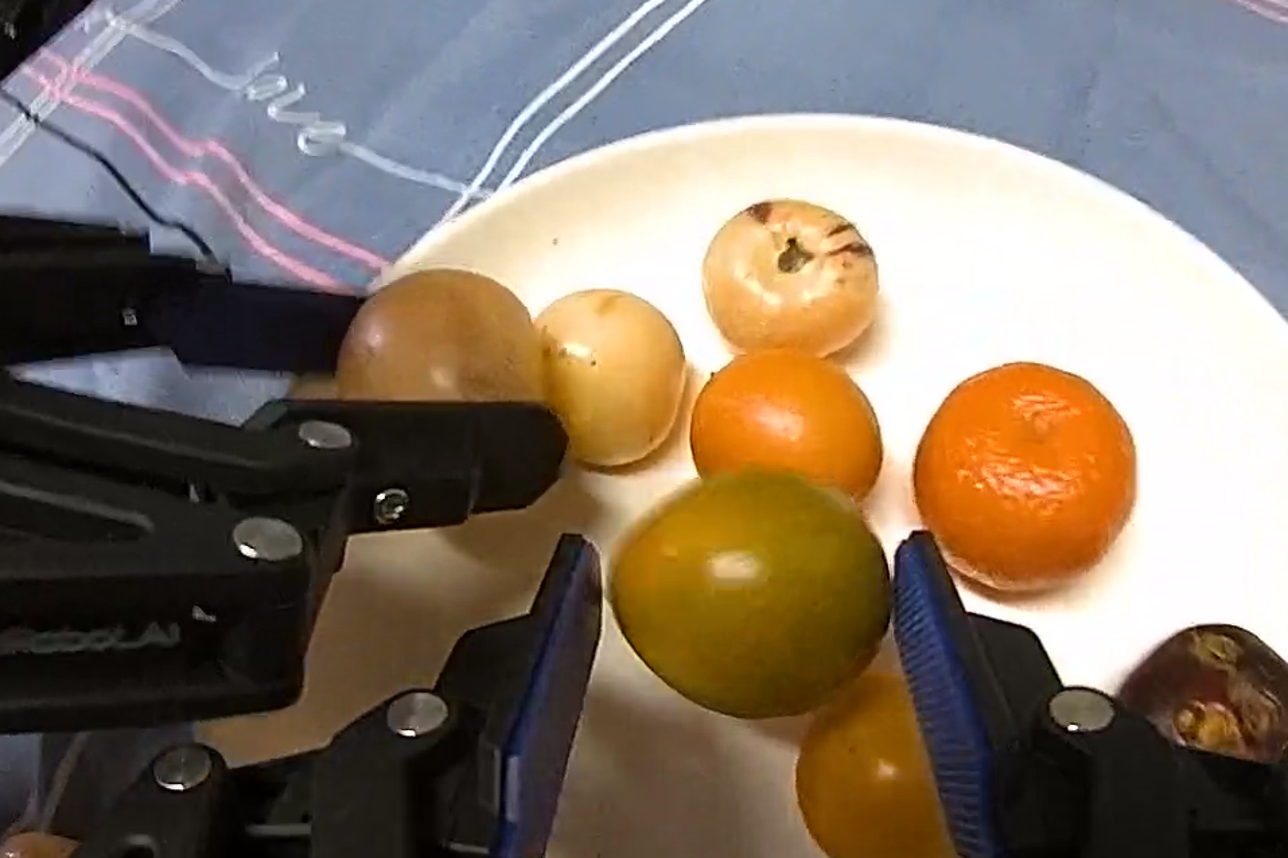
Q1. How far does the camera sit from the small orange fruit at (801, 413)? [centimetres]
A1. 15.6

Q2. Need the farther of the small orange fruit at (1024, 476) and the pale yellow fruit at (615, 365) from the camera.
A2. pale yellow fruit

